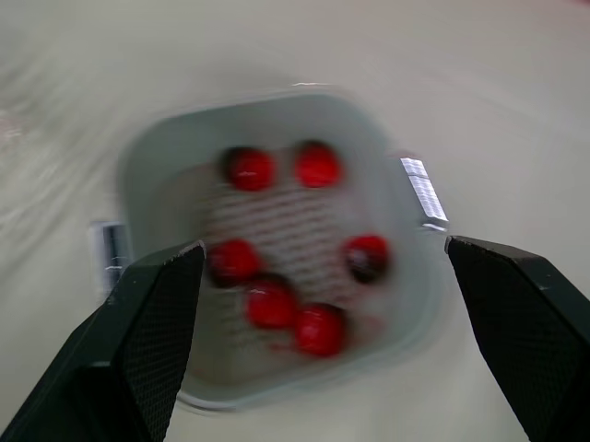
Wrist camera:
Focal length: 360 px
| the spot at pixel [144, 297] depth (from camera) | 2.5 in |
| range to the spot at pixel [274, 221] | 9.1 in |
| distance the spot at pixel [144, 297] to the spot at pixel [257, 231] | 6.5 in |
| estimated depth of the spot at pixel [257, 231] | 9.0 in |
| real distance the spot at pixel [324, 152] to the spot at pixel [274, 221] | 2.1 in |
